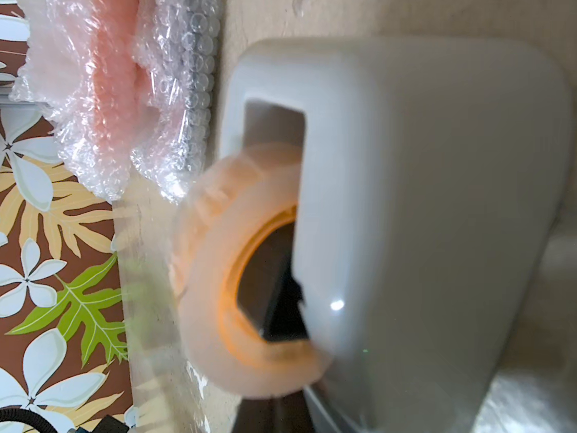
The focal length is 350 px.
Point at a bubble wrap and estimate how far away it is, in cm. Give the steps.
Pixel: (177, 54)
Endpoints: (139, 62), (214, 70)
Size in the image = sqrt((214 - 139)^2 + (70 - 62)^2) = 75 px
Physical size: about 4.1 cm
Depth = focal length * physical size / size in the image = 350 * 4.1 / 75 = 19.1 cm
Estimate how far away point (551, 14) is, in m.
0.07
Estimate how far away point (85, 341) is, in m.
0.78
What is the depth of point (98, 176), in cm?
21.8
